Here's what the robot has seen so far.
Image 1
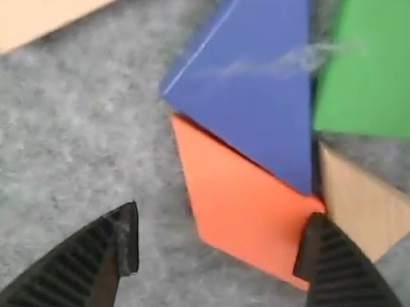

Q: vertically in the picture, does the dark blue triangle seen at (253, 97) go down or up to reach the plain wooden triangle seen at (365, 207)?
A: down
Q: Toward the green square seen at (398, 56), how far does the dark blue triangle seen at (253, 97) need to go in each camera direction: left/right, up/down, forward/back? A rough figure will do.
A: right by 3cm; up by 1cm; back by 1cm
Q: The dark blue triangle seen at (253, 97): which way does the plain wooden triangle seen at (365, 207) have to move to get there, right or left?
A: left
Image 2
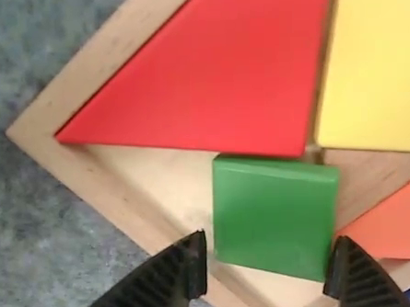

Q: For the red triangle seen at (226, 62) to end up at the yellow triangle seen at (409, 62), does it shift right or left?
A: right
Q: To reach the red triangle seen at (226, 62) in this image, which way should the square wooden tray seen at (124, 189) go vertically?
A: up
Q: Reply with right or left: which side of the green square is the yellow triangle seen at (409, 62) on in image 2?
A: right
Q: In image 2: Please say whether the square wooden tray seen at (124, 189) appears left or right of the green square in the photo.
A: left
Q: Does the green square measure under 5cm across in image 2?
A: yep
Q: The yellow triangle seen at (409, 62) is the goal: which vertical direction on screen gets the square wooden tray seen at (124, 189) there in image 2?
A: up
